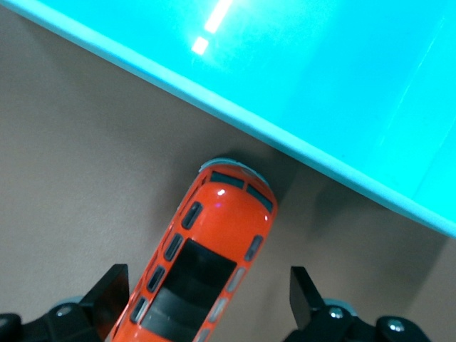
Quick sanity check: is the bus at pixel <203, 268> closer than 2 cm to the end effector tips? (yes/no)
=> No
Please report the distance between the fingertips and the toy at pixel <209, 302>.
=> 2.9 cm
